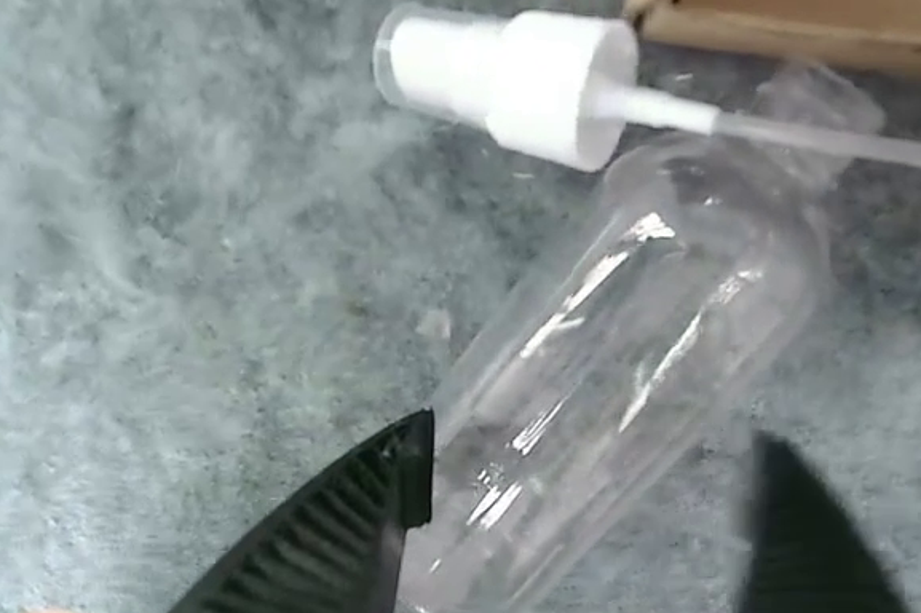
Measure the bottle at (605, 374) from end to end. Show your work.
Real size ≈ 13.7 cm
Edges: (419, 611), (783, 150)
Size in pixels = sqrt((783 - 419)^2 + (611 - 150)^2) = 587 px
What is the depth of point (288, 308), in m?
0.165
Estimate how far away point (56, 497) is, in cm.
19.1
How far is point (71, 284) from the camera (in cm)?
17.2
